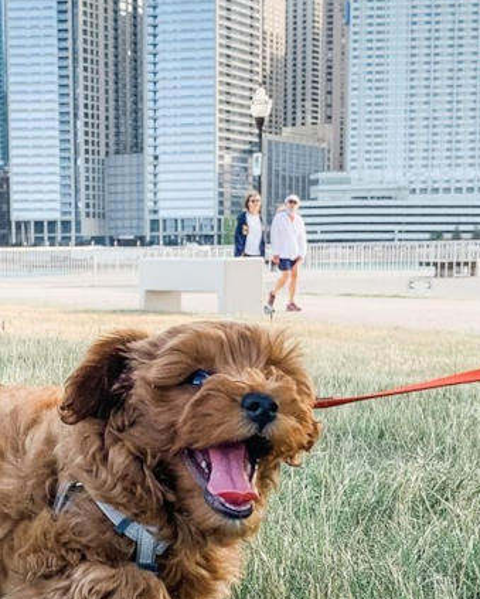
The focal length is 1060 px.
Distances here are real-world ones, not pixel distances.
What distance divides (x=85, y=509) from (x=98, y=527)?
0.18 ft

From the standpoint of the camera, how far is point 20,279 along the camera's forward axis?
41.9 meters

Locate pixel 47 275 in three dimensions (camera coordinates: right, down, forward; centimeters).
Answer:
(-827, -103, 4504)

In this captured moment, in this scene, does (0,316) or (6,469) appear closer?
(6,469)

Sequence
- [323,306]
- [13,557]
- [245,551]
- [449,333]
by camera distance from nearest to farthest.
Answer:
[13,557] → [245,551] → [449,333] → [323,306]

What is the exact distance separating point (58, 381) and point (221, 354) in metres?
4.35

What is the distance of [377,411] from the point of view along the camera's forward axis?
20.0 feet

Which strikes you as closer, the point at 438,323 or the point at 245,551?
the point at 245,551

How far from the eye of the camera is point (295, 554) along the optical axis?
3.25m

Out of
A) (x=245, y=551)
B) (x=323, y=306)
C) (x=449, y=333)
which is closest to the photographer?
(x=245, y=551)

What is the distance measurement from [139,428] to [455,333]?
36.7ft

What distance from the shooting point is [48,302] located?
2102 cm

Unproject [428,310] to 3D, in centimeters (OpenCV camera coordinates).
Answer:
(314, 22, 1823)

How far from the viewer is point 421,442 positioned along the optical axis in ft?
17.7

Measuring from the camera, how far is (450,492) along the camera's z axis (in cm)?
430

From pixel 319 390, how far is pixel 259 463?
467 cm

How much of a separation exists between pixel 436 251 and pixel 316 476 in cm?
4565

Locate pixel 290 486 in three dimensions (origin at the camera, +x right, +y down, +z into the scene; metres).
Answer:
(0.20, 0.75, 4.24)

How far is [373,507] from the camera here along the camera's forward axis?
4.04m

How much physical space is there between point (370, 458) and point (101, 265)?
43.0 meters

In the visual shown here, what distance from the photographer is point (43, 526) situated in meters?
2.30

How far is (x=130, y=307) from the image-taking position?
18.4 m

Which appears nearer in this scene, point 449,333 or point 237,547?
point 237,547
